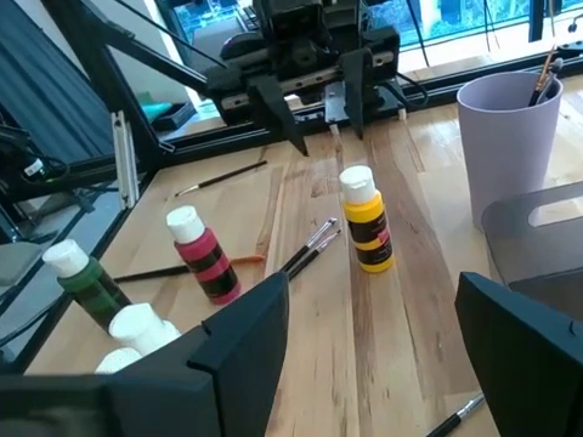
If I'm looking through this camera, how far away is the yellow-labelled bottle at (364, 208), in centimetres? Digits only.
31.7

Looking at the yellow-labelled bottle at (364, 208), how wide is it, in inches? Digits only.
1.2

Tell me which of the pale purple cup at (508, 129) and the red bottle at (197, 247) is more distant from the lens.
red bottle

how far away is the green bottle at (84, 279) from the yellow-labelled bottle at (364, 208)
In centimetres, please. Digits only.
24.7

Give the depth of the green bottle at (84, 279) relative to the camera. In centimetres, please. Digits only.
33.4

